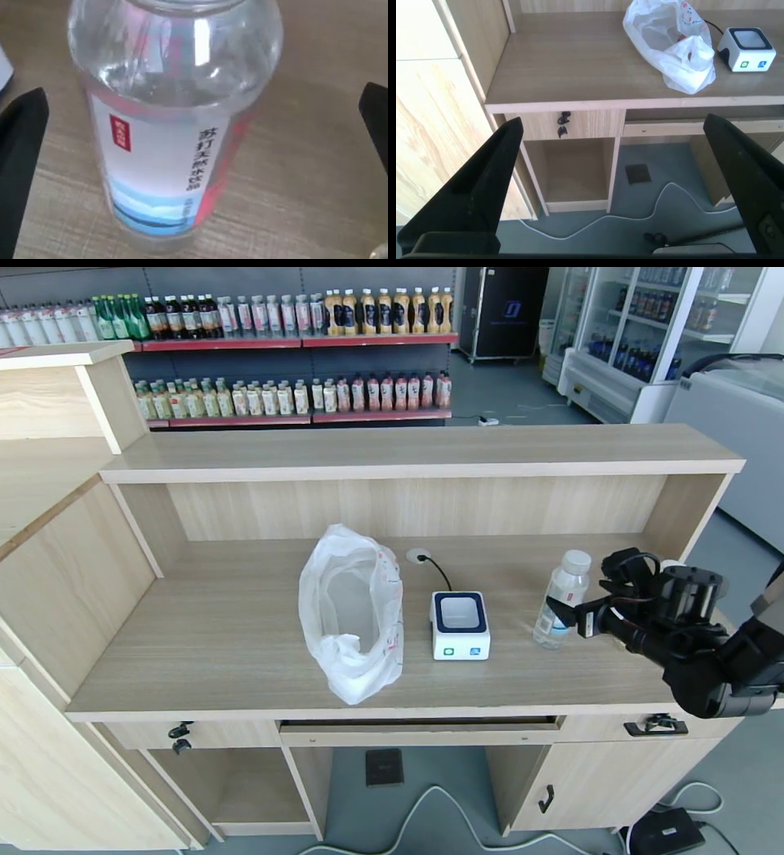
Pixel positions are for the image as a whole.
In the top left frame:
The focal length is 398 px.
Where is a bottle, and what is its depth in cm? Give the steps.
Location: (179, 145)
Endpoints: (73, 60), (272, 74)
Span in the image = sqrt((272 - 73)^2 + (74 - 60)^2) = 199 px
True span: about 4.8 cm
Depth = focal length * true span / span in the image = 398 * 4.8 / 199 = 9.6 cm
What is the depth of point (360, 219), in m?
0.235
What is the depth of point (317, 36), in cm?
31.1
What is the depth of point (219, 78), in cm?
8.6
